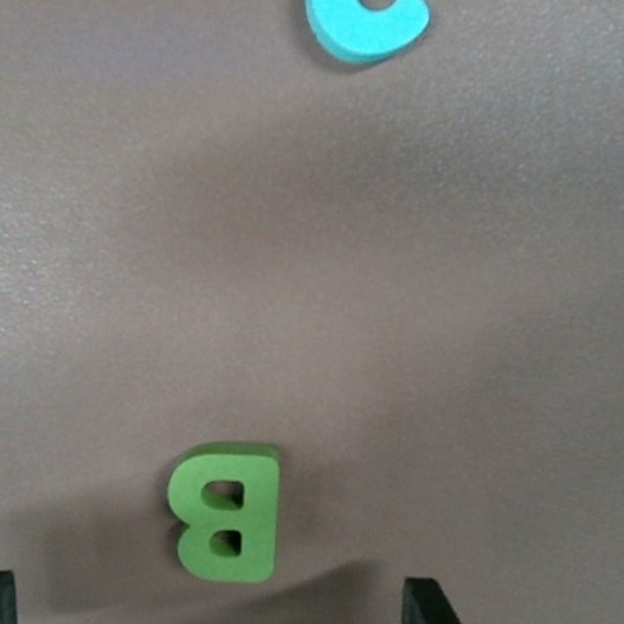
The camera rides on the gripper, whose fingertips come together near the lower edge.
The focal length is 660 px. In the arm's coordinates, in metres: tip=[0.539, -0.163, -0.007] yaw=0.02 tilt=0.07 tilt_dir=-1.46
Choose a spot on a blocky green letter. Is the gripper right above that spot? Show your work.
Blocky green letter: pixel (229, 538)
Going straight down, the gripper lands at: (209, 608)
Offset right in the picture ≈ 0.005 m
Offset up in the picture ≈ 0.020 m
Picture right, in the arm's axes = (cos(yaw), sin(yaw)) = (cos(0.02), sin(0.02)) = (1.000, 0.020)
Picture up, in the arm's axes = (-sin(yaw), cos(yaw)) = (-0.020, 1.000)
Move = offset right × picture right + offset up × picture up = 0.005 × (1.000, 0.020) + 0.020 × (-0.020, 1.000) = (0.005, 0.020) m
New position = tip + move = (0.539, -0.163) + (0.005, 0.020) = (0.544, -0.143) m
Length of the move = √(0.005² + 0.020²) = 0.021 m
Lined up (within 0.02 m)? 0.021 ≥ 0.02, so no
